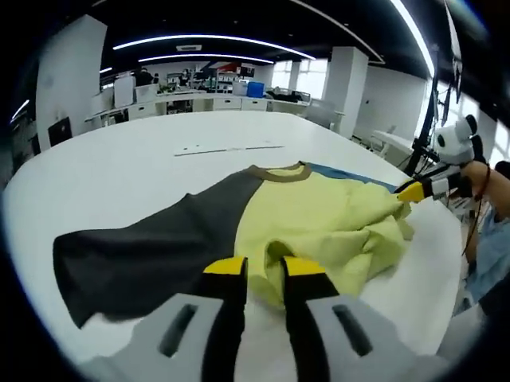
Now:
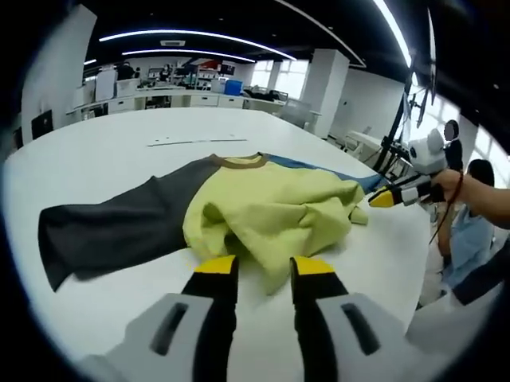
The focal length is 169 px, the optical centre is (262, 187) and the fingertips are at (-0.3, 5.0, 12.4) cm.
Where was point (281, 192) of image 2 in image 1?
[334, 210]
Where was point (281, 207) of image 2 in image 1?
[340, 230]
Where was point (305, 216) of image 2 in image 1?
[368, 241]
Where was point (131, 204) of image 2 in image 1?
[165, 229]
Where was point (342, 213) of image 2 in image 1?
[398, 234]
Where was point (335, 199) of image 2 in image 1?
[390, 217]
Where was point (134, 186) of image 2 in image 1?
[166, 206]
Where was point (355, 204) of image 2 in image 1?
[403, 218]
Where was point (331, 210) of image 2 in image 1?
[390, 232]
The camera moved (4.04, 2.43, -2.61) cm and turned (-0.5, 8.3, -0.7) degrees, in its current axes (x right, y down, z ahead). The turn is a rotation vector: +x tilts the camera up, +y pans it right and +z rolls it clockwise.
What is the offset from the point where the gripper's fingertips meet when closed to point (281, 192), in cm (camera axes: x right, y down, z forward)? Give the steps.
Same point in image 1: (334, 210)
Lens distortion: too large to triangulate
Estimated depth ≈ 20.6 cm
Right of the camera = (x - centre x) · depth / focal length = (281 - 262) · 20.6 / 169 = 2.3 cm
Down from the camera = (y - centre y) · depth / focal length = (192 - 187) · 20.6 / 169 = 0.6 cm
From the fingertips = (right, down, depth) - fingertips = (2.3, 0.6, 20.6) - (-0.3, 5.0, 12.4) = (2.6, -4.4, 8.2) cm
Is that point where the fingertips would close? no
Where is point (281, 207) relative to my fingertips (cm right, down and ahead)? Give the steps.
Same point in image 1: (340, 230)
Lens distortion: too large to triangulate
Estimated depth ≈ 17.5 cm
Right of the camera = (x - centre x) · depth / focal length = (281 - 262) · 17.5 / 169 = 2.0 cm
Down from the camera = (y - centre y) · depth / focal length = (207 - 187) · 17.5 / 169 = 2.1 cm
From the fingertips = (right, down, depth) - fingertips = (2.0, 2.1, 17.5) - (-0.3, 5.0, 12.4) = (2.3, -2.9, 5.1) cm
Is that point where the fingertips would close? no
